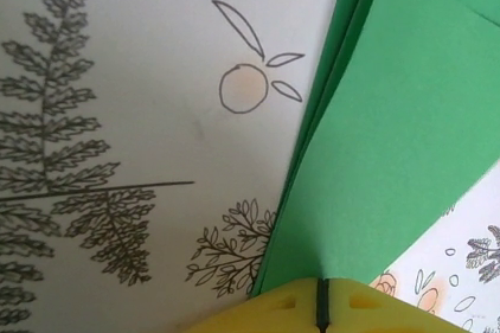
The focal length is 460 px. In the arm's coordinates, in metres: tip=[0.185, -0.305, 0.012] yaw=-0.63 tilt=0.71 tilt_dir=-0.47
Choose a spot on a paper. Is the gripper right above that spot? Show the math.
Paper: pixel (438, 84)
Going straight down, the gripper lands at: (314, 296)
Error right in the picture ≈ 0.035 m
Error up in the picture ≈ 0.039 m
Picture right, in the arm's axes = (cos(yaw), sin(yaw)) = (cos(-0.63), sin(-0.63)) = (0.808, -0.589)
Picture up, in the arm's axes = (-sin(yaw), cos(yaw)) = (0.589, 0.808)
Move = error right × picture right + error up × picture up = 0.035 × (0.808, -0.589) + 0.039 × (0.589, 0.808) = (0.051, 0.011) m
Goal = tip + move = (0.185, -0.305) + (0.051, 0.011) = (0.236, -0.294) m
Length of the move = √(0.051² + 0.011²) = 0.052 m
Lined up (within 0.02 m)? 0.052 ≥ 0.02, so no
